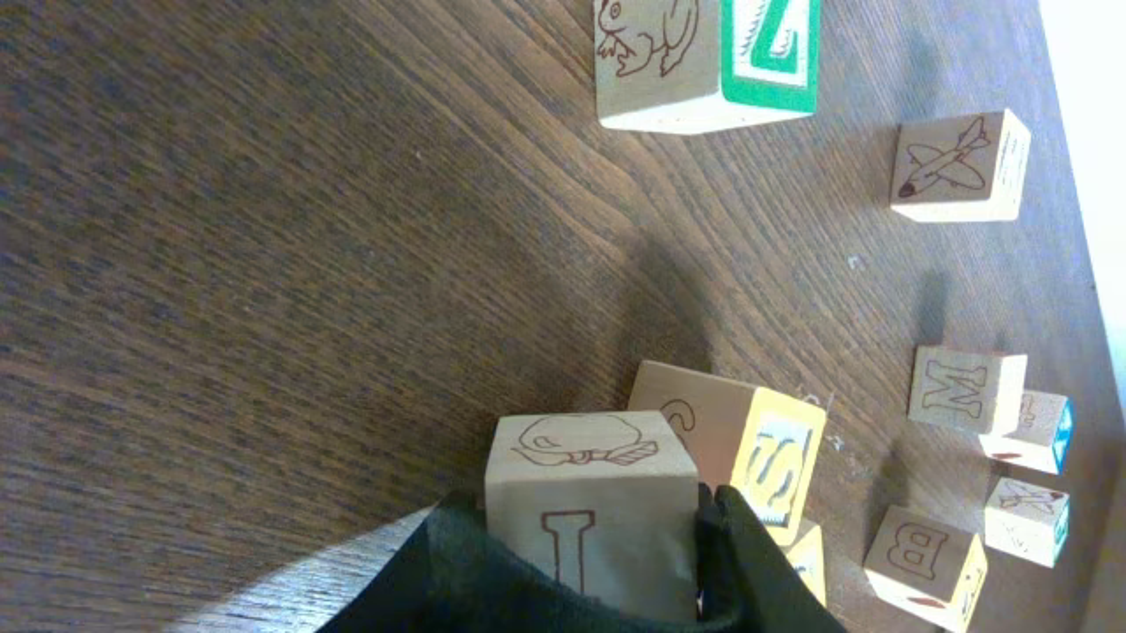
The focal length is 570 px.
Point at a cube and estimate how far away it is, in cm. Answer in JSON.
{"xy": [592, 493], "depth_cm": 7.8}
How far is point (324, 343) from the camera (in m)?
0.090
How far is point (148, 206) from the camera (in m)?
0.075
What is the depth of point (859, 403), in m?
0.207
